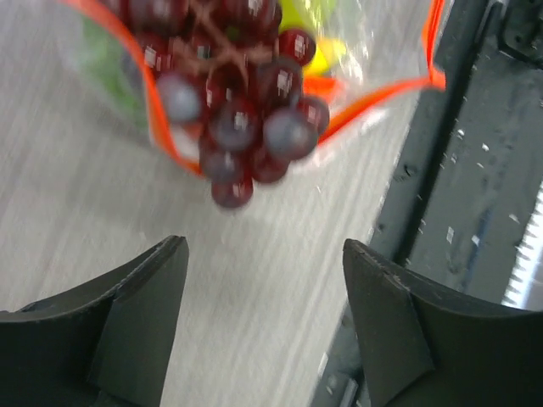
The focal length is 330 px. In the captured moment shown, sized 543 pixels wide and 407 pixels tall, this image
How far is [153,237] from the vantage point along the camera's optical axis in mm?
251

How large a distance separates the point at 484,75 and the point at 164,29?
0.999ft

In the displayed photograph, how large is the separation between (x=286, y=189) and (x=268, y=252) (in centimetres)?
5.3

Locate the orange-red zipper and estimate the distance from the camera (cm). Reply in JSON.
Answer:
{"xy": [157, 119], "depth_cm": 12.3}

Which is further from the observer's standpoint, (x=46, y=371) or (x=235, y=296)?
(x=235, y=296)

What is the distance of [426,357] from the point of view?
72mm

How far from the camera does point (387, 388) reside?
0.312 feet

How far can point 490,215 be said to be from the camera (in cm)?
30.4

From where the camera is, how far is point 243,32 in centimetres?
13.2

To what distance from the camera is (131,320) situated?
8.8 centimetres

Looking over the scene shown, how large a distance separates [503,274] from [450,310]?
0.302 meters

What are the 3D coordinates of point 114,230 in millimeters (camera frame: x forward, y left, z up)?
(246, 117, -18)

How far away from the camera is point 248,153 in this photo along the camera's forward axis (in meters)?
0.136

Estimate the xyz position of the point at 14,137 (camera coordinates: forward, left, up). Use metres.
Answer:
(0.234, 0.183, 0.048)

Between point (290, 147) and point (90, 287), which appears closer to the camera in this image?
point (90, 287)

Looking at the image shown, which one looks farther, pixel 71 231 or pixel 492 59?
pixel 492 59

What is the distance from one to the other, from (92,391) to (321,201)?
0.225 meters

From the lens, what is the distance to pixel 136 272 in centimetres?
10.0
